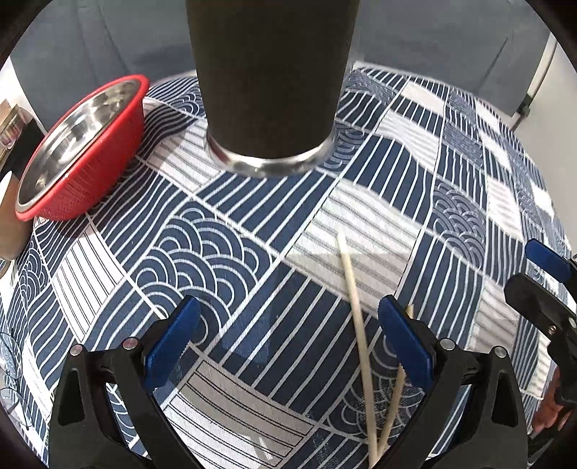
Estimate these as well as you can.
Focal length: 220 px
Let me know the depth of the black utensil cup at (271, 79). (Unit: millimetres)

96 mm

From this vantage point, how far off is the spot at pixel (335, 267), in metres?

0.129 m

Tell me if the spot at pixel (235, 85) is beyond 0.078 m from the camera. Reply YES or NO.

YES

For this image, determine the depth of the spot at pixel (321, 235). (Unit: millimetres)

139 mm

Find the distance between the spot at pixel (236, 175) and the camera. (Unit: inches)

6.2 in

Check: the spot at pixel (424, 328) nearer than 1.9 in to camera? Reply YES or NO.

NO

